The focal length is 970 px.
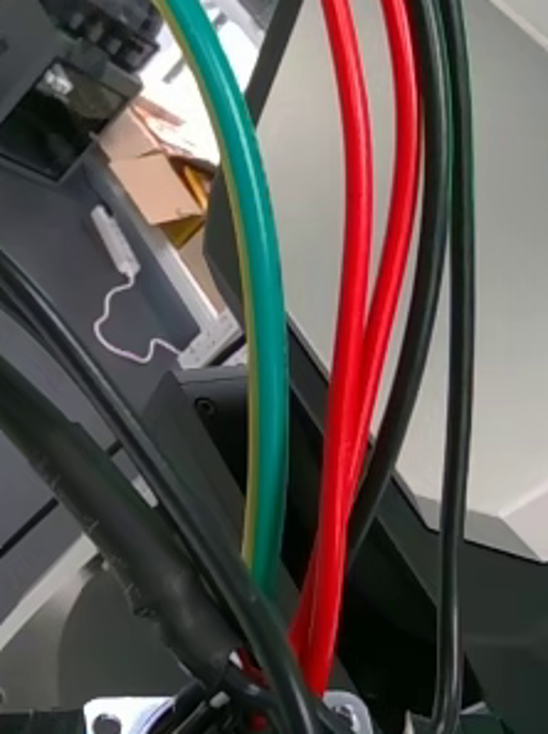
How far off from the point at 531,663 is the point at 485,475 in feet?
0.128

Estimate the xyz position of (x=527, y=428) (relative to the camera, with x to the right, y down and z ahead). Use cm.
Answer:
(4.5, 1.1, 17.2)

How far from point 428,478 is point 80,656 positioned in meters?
0.236

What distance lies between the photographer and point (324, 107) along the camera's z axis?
21.0 centimetres

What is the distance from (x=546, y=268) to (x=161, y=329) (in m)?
2.823

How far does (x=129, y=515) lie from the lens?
9.3 centimetres

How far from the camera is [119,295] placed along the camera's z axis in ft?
9.505

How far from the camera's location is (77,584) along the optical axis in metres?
0.398

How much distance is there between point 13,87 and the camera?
9.464 ft

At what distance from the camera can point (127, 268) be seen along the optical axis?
3.037m

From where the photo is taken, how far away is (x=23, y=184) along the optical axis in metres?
2.987

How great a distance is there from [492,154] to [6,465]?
1.870 meters

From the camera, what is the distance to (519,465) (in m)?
0.173

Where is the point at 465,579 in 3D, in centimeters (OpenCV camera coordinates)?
(3.7, 4.1, 19.3)

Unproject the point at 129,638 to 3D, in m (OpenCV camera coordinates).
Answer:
(-0.053, 0.099, 0.359)

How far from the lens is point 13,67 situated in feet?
9.508
